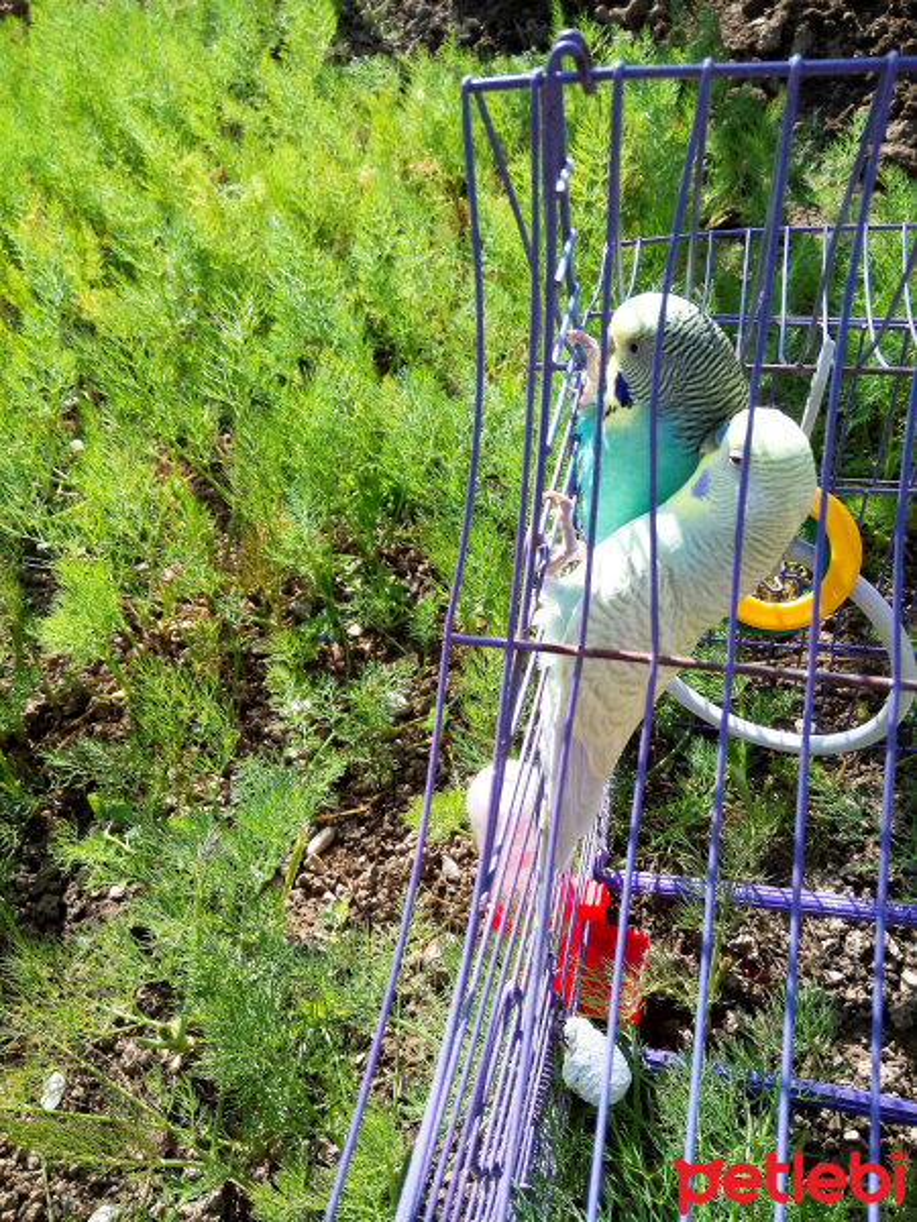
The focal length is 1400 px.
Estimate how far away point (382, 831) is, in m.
0.664
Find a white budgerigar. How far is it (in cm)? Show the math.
Location: (677, 599)
Edges: (543, 823), (787, 416)
Size in pixels = √((787 − 543)² + (823 − 416)²) = 475 px
Actual size ≈ 14.7 cm
Distance from the camera = focal length × actual size ÷ size in pixels = 1400 × 14.7 ÷ 475 = 43.3 cm
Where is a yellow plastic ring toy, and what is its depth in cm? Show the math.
Location: (830, 581)
Edges: (769, 630), (854, 522)
Size in pixels = √((854 − 769)² + (630 − 522)²) = 137 px
Actual size ≈ 4.9 cm
Distance from the camera = focal length × actual size ÷ size in pixels = 1400 × 4.9 ÷ 137 = 50.1 cm
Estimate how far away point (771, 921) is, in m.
0.604
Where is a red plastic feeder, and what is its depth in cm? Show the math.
Location: (600, 956)
Edges: (571, 884), (618, 1021)
Size in pixels = √((618 − 571)² + (1021 − 884)²) = 145 px
Actual size ≈ 5.9 cm
Distance from the camera = focal length × actual size ÷ size in pixels = 1400 × 5.9 ÷ 145 = 57.0 cm
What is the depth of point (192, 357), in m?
0.752
